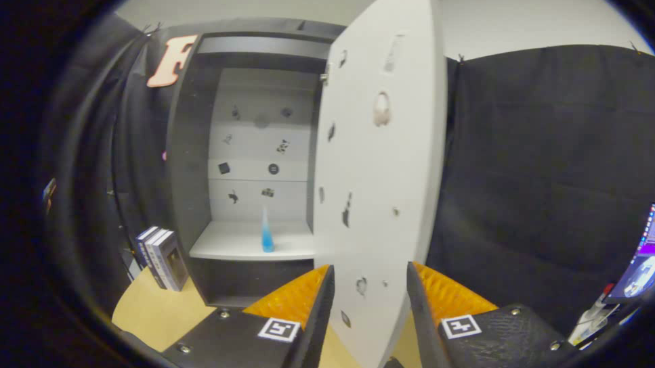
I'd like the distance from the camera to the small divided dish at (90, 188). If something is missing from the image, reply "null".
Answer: null
how much farther is the spot at (433, 261) compared to the spot at (211, 295)
Answer: Around 0.55 meters
At which pixel can you see the cabinet, and how far away, in m? If something is missing from the image, reply "null".
Answer: (187, 151), 0.52 meters
What is the distance between the camera and the blue bottle at (267, 233)? If something is missing from the image, reply "null".
Answer: Around 0.55 meters
What's the distance to the shelf at (238, 245) from the camera position? If something is missing from the image, reply "null".
Answer: Around 0.56 meters
